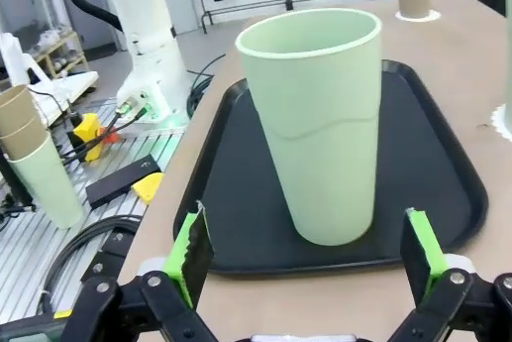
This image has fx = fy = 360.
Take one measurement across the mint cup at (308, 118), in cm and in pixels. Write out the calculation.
True size ~ 16.9 cm
Endpoints: (308, 10), (308, 240)
Apparent size = 240 - 10 = 230 px
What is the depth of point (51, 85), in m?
0.929
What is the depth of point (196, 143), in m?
0.411
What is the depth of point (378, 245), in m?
0.255
